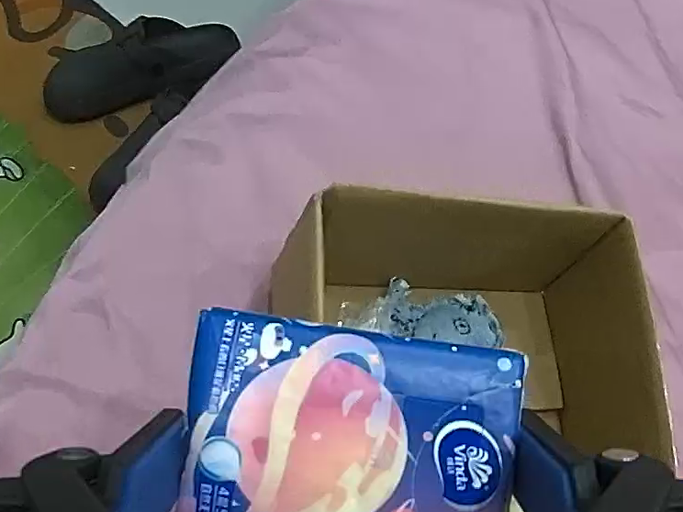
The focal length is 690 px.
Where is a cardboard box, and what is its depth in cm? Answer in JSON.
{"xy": [563, 278], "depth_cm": 36.5}
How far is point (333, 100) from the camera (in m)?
0.423
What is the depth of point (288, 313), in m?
0.302
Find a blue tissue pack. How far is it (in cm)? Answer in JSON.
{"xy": [333, 443], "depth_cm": 13.1}
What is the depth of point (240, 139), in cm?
39.3
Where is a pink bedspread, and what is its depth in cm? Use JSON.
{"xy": [481, 42], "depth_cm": 47.0}
